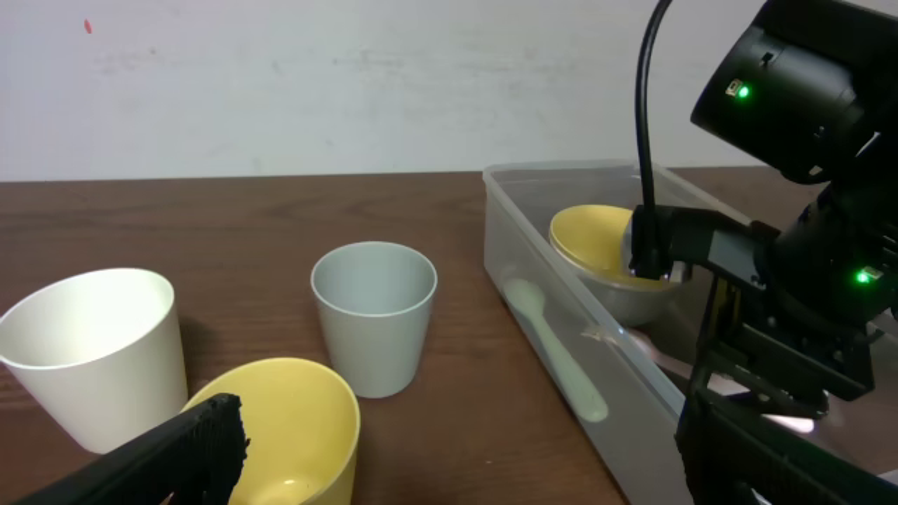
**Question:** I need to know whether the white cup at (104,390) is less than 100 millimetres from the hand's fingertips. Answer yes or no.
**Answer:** no

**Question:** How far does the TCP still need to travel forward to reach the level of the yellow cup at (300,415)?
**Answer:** Approx. 101 millimetres.

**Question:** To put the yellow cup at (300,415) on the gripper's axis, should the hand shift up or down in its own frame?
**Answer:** Down.

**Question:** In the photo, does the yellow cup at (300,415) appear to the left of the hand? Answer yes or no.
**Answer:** yes

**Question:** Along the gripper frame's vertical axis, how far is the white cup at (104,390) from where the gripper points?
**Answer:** Down by 87 millimetres.

